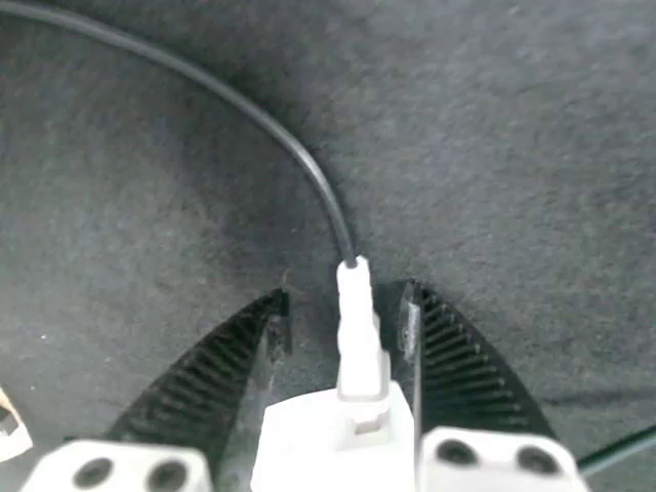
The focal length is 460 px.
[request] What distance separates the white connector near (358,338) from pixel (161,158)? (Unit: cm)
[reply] about 7.6 centimetres
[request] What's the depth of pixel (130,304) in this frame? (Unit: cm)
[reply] about 16.7 centimetres
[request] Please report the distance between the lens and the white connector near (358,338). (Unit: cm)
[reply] about 13.4 centimetres
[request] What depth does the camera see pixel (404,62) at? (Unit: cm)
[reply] about 10.3 centimetres
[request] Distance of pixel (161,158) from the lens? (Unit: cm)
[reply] about 13.1 centimetres
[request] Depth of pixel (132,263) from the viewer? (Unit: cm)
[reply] about 15.5 centimetres
